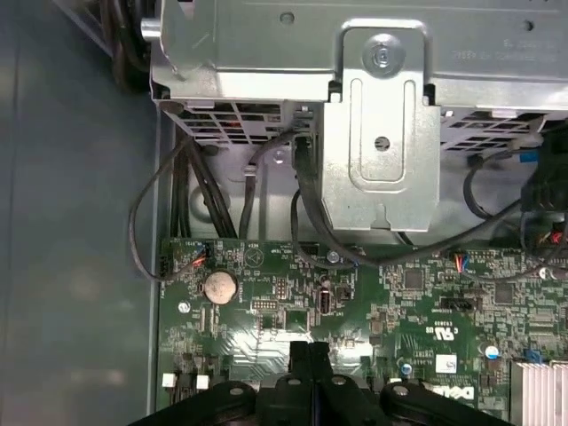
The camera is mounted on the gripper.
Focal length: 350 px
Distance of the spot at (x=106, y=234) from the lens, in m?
0.16 m
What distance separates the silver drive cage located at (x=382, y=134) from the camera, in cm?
14 cm
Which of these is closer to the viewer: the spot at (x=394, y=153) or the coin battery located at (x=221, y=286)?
the spot at (x=394, y=153)
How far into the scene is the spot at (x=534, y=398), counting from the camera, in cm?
21 cm
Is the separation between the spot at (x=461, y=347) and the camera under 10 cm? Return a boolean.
false
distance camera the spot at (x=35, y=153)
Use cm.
11 cm
